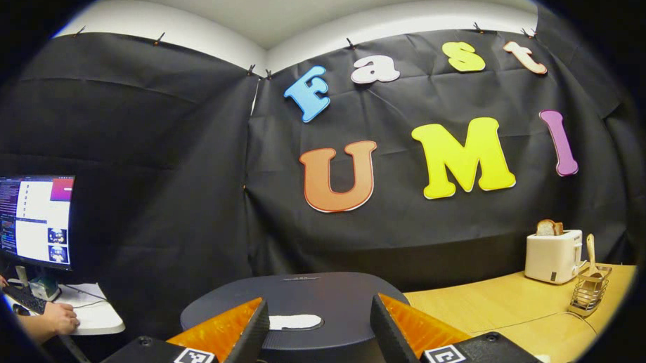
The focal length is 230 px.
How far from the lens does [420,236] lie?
635mm

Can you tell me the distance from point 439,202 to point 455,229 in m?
0.109

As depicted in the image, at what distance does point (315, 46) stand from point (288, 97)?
583 mm

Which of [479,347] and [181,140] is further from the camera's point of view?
[181,140]

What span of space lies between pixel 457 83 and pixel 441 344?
3.024 ft

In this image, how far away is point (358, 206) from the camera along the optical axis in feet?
2.440

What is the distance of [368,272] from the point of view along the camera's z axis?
0.673 m

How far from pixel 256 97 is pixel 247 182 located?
57.1cm

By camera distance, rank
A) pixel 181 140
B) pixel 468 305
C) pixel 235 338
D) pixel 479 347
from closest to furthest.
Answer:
pixel 479 347 < pixel 235 338 < pixel 468 305 < pixel 181 140

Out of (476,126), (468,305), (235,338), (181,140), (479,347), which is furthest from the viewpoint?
(181,140)

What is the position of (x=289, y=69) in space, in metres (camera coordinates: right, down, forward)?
(-0.176, -0.699, 1.072)

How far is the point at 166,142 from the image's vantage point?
71.2cm

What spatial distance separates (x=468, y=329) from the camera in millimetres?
265

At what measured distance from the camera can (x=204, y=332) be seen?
7.9 cm

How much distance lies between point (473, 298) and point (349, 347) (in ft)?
1.795

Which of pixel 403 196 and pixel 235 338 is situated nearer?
pixel 235 338

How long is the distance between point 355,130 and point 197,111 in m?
0.686

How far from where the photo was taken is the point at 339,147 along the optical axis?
848 mm

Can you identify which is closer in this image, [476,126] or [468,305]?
[468,305]

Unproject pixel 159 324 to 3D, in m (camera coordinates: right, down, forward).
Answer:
(-0.592, 0.549, 0.465)

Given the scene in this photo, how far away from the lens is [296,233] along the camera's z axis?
791 mm

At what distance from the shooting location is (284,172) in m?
0.898

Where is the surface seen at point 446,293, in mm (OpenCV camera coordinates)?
(368, 362, 507)
